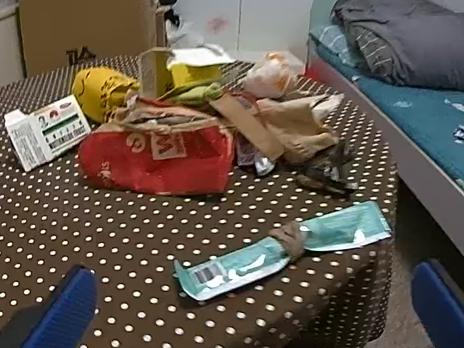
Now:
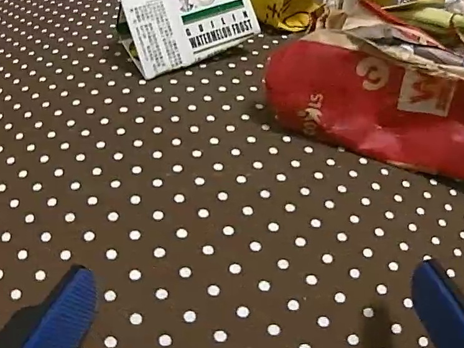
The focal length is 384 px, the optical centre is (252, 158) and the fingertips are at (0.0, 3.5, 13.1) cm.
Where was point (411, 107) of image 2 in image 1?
[161, 156]
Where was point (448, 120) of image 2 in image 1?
[188, 158]
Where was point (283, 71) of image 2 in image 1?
[85, 153]
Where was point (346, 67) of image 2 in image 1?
[119, 142]
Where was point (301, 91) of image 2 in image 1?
[97, 162]
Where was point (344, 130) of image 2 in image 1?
[126, 179]
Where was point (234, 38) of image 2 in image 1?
[76, 139]
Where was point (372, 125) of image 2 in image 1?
[143, 173]
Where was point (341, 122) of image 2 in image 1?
[124, 175]
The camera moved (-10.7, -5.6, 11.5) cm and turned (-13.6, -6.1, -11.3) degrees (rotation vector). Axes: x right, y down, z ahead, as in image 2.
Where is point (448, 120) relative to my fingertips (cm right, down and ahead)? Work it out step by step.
In image 1: (188, 158)
Lens distortion: too large to triangulate
Depth ≈ 17.0 cm
Right of the camera ≈ 9.6 cm
Down from the camera ≈ -1.9 cm
From the fingertips = (right, down, depth) - fingertips = (9.6, -1.9, 17.0) - (0.0, 3.5, 13.1) = (9.6, -5.4, 3.9) cm
Is that point where the fingertips would close? no
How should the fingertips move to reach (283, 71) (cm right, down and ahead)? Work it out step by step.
In image 1: (85, 153)
Lens distortion: too large to triangulate
Depth ≈ 17.3 cm
Right of the camera = (x - centre x) × depth / focal length = (283 - 252) × 17.3 / 384 = 1.4 cm
Down from the camera = (y - centre y) × depth / focal length = (71 - 158) × 17.3 / 384 = -3.9 cm
From the fingertips = (right, down, depth) - fingertips = (1.4, -3.9, 17.3) - (0.0, 3.5, 13.1) = (1.4, -7.4, 4.2) cm
Is that point where the fingertips would close? no
